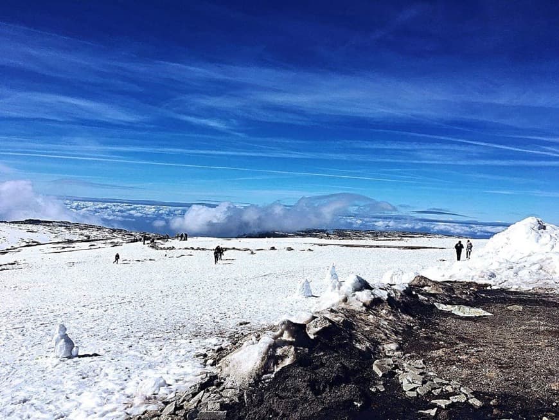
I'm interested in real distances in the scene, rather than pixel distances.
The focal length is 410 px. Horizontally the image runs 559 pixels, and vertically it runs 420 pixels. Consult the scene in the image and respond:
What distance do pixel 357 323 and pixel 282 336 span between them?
11.9 ft

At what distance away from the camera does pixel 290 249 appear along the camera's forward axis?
6066cm

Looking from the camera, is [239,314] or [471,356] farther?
[239,314]

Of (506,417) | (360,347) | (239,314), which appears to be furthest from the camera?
(239,314)

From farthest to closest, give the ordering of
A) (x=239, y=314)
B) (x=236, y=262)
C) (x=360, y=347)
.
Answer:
(x=236, y=262) → (x=239, y=314) → (x=360, y=347)

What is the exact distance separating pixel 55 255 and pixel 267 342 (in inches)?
2277

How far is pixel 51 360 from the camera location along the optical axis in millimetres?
12164

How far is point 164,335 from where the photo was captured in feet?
49.1

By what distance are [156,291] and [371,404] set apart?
1962 cm

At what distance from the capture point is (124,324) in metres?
17.0

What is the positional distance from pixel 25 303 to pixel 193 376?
16.4 metres

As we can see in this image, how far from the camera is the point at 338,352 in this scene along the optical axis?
1123cm

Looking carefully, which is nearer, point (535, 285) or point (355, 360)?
point (355, 360)

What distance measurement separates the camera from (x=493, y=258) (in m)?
27.0

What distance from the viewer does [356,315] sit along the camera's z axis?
48.2 feet

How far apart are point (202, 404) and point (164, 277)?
25434 mm

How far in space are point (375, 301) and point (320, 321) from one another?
13.5ft

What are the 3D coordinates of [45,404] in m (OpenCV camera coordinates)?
(-5.23, 4.34, 9.23)

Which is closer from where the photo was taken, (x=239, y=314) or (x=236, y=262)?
(x=239, y=314)

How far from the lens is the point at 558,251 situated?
25375 millimetres

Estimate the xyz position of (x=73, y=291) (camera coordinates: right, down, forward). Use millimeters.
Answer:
(-13155, 5213, 26328)

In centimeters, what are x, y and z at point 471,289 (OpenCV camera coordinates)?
(986, 408, 2112)

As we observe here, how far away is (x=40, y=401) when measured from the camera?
9.35 m
